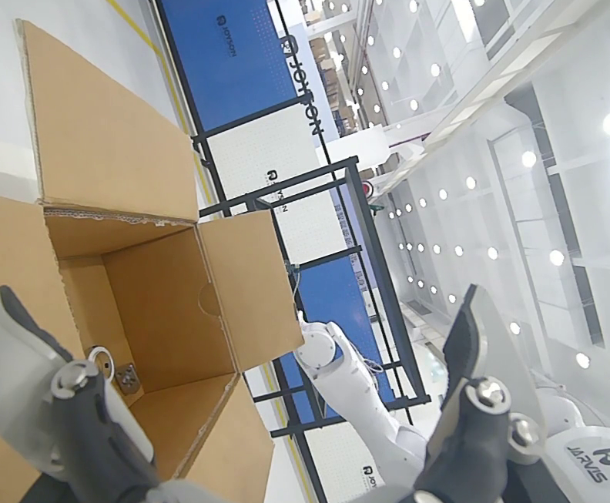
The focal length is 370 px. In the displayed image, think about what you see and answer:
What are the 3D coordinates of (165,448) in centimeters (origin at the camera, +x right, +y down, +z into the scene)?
(-13.6, 19.3, 34.0)

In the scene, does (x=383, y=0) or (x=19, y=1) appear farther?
(x=383, y=0)

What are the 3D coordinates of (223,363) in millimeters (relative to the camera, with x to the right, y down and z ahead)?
(-119, 165, 529)

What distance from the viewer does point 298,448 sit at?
3.18 meters

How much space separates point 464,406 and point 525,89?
18.709 feet

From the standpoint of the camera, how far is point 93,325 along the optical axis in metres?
0.46

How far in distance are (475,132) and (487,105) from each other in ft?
1.75

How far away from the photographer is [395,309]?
1.17m

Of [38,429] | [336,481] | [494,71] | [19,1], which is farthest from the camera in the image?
[494,71]

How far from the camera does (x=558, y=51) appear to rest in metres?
4.12

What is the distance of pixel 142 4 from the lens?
3104 mm

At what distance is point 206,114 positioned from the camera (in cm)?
338.4

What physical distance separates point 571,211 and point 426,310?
2.97 meters

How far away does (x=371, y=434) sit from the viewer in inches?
29.64

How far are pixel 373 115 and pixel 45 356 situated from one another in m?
6.91

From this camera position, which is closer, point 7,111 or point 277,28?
point 7,111

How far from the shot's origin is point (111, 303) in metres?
0.52

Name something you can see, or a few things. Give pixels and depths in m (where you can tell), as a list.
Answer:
- box (139, 293): 0.530 m
- ring (102, 350)
